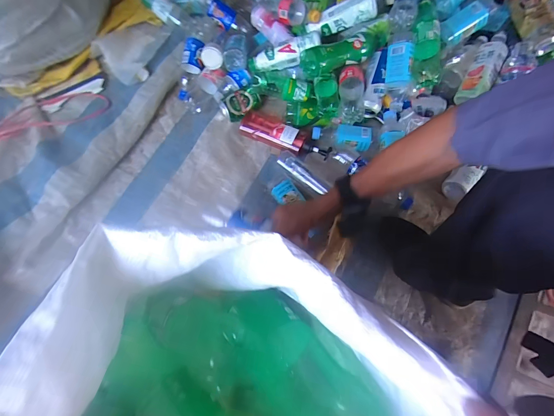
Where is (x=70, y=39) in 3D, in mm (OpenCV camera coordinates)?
(-557, -455, 792)

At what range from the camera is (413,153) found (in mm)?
390

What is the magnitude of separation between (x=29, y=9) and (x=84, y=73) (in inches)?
9.62

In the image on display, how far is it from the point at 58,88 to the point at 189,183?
507 mm

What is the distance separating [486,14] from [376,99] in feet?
1.11

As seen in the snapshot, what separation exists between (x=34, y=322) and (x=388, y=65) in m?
0.79

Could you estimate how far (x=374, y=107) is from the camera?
2.476 ft

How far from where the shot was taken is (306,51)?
723 mm

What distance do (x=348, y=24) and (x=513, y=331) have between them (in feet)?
2.73

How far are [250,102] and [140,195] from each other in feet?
1.29

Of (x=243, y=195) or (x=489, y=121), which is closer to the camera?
(x=489, y=121)

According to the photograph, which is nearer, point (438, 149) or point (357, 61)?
point (438, 149)

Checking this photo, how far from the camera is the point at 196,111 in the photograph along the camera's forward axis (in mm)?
852

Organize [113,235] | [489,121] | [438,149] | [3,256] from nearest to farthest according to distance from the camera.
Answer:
[113,235] → [489,121] → [438,149] → [3,256]

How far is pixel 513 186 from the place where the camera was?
0.963 ft

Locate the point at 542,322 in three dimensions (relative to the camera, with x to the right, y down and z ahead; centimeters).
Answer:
(59.5, 25.7, 65.8)

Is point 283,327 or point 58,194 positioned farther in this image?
point 58,194

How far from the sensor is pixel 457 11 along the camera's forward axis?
748 mm

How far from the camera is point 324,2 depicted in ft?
2.71

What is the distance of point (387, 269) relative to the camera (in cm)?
66.6

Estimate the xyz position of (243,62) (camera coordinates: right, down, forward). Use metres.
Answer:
(-0.091, -0.395, 0.800)

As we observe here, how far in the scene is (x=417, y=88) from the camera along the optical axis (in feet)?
2.39

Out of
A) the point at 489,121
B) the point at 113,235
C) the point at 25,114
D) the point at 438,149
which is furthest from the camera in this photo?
the point at 25,114
